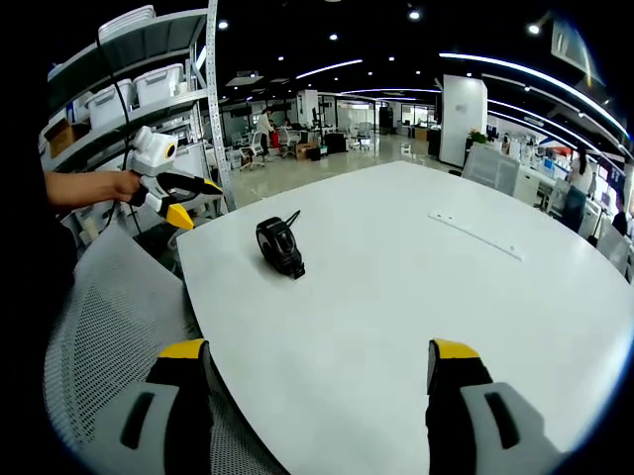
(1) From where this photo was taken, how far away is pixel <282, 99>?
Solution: 522.1 cm
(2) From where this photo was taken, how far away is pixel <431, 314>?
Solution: 27.3 cm
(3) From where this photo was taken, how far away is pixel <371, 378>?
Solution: 20.5 cm
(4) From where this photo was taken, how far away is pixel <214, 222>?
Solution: 57.2 cm
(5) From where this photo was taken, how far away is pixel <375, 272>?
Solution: 36.0 cm
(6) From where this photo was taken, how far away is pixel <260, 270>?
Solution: 38.1 cm
